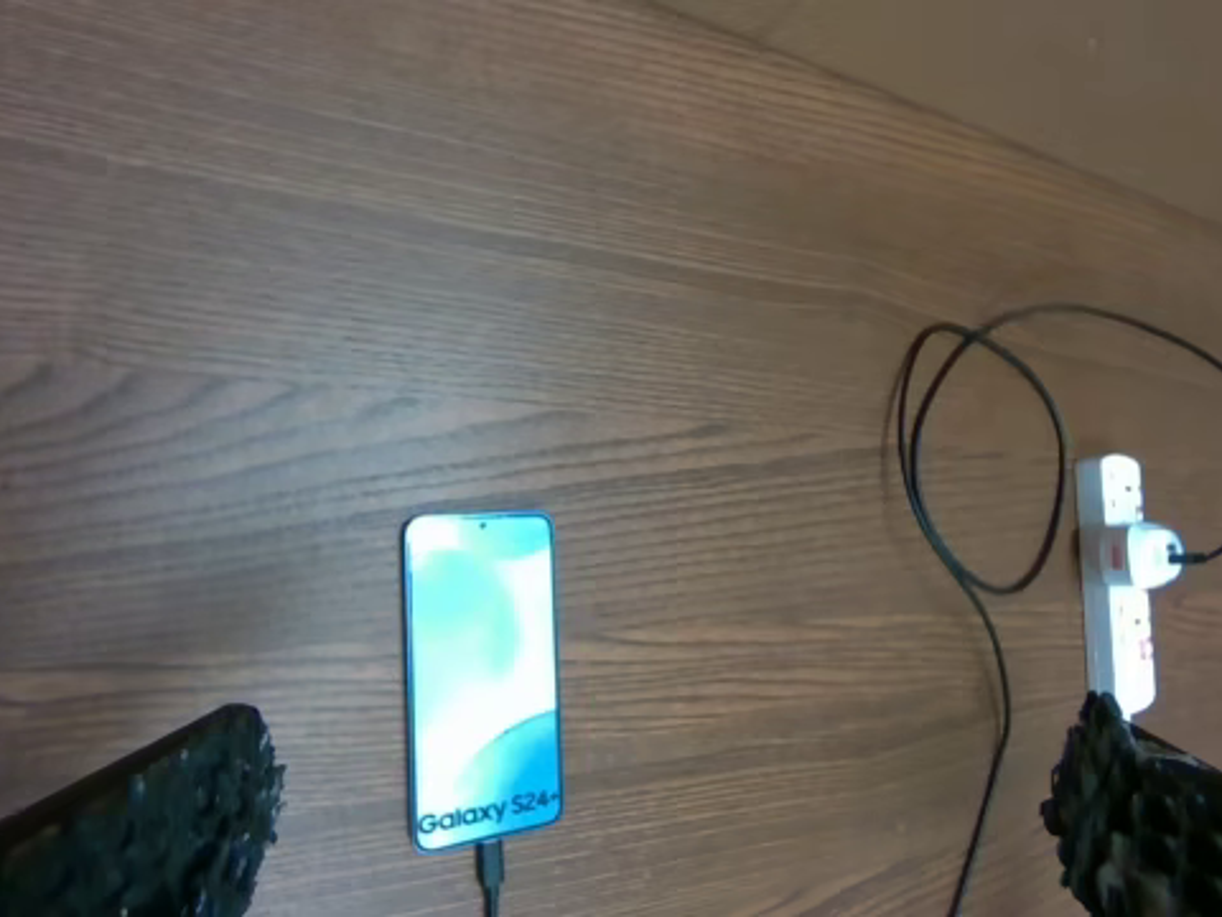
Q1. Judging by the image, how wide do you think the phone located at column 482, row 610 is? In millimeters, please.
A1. 74 mm.

